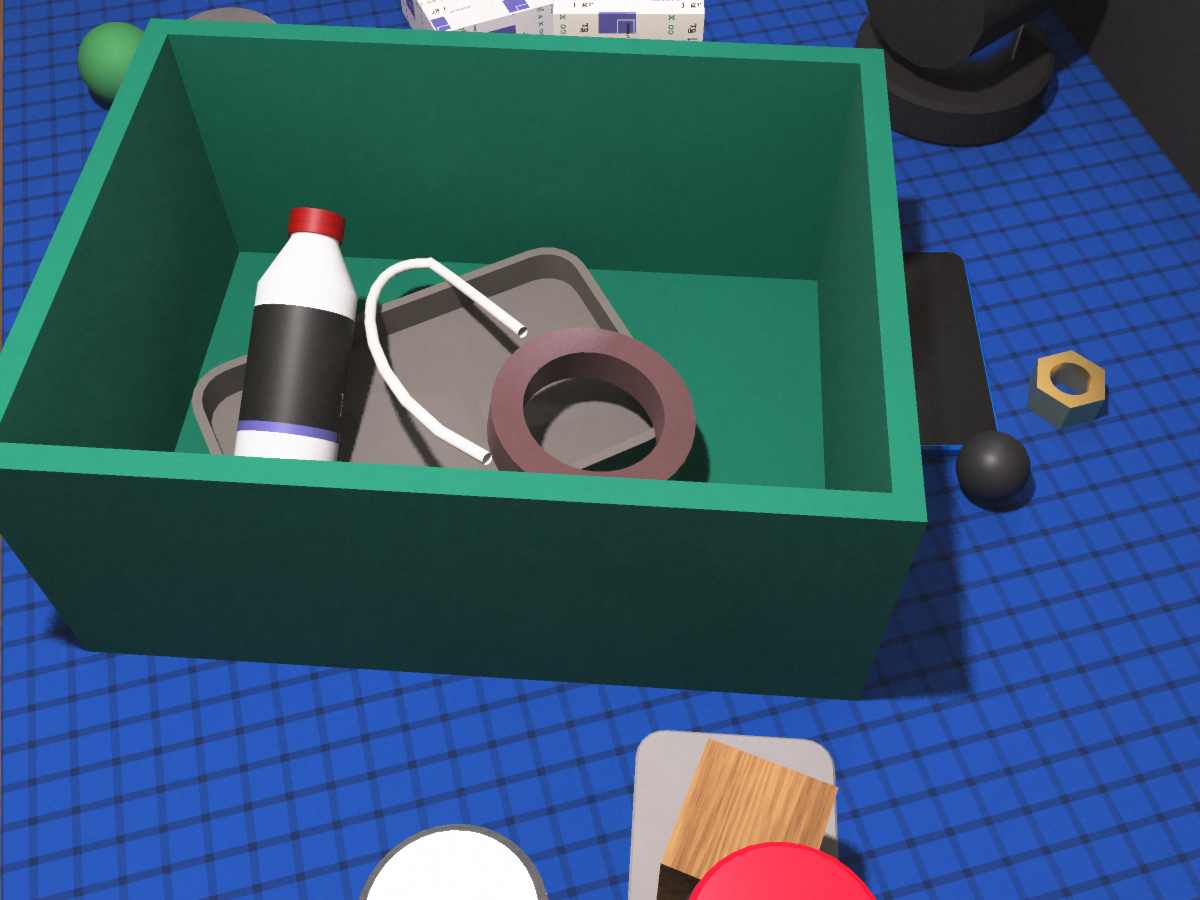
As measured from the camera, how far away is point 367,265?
0.818 metres

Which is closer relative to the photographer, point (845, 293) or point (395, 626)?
point (395, 626)

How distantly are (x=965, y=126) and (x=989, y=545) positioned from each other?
12.78 inches

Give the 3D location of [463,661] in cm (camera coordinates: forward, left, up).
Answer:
(64.0, 6.9, -10.7)

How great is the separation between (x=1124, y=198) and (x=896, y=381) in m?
0.407

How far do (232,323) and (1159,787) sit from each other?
583 mm

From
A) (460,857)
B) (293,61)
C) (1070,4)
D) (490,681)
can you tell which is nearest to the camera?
(460,857)

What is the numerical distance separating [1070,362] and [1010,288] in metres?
0.082

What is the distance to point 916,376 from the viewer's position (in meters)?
0.757

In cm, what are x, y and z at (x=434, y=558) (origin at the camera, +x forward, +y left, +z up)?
(55.8, 7.3, -4.8)

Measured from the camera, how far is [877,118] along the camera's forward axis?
25.49 inches

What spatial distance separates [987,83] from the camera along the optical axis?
0.872 m

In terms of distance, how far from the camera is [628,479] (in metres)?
0.519

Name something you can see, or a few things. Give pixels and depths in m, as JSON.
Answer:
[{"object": "ball", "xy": [993, 466], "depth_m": 0.685}, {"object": "bottle", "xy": [299, 346], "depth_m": 0.664}]

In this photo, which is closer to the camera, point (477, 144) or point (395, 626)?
point (395, 626)

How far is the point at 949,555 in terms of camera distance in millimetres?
694

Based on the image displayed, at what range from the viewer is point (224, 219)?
2.605ft

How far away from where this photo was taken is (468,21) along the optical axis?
90.0 centimetres
